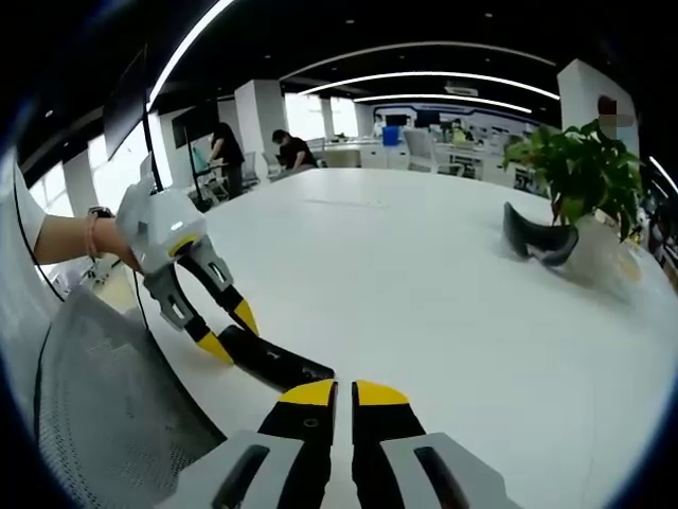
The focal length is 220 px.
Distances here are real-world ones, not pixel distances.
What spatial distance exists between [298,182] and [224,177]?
5.640 ft

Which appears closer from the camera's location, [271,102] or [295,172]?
[295,172]

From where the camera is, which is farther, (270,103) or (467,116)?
(467,116)

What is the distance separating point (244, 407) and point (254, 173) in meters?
3.354

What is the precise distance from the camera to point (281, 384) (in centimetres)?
19.3

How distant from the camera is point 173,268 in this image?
17.8 cm

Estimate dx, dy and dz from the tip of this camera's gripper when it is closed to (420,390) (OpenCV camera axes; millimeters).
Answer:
(61, 55, 48)

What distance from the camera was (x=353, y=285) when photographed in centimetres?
31.3

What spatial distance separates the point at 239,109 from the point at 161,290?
176.07 inches

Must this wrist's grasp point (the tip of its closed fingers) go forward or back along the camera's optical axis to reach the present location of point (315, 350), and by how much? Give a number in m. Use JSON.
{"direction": "forward", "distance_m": 0.102}

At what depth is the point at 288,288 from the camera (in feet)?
1.057

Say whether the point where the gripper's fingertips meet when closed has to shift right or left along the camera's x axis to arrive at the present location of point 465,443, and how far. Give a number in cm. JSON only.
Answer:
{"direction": "right", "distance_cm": 9.3}

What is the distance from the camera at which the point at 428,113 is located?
4036 millimetres

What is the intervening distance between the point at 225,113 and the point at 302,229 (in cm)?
449.7

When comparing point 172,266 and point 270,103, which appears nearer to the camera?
point 172,266

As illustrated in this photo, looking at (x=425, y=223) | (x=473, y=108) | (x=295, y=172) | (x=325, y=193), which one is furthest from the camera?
(x=473, y=108)

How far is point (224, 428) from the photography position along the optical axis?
5.99 inches

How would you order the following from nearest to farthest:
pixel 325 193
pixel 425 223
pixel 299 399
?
pixel 299 399 < pixel 425 223 < pixel 325 193

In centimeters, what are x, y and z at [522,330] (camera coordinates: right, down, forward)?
(22.4, 7.3, 20.1)

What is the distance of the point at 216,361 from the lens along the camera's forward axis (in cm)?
22.0

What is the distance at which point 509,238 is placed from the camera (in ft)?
1.061

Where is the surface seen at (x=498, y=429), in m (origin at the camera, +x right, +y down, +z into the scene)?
(0.139, 0.141, 0.122)

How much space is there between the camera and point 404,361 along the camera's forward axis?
0.206 m

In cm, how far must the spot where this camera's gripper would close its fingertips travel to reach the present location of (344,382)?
8.4

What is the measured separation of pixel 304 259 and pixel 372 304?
163 millimetres

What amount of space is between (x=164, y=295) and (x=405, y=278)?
0.990 ft

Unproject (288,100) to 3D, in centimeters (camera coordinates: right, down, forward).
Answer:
(-119.7, -389.2, 388.9)
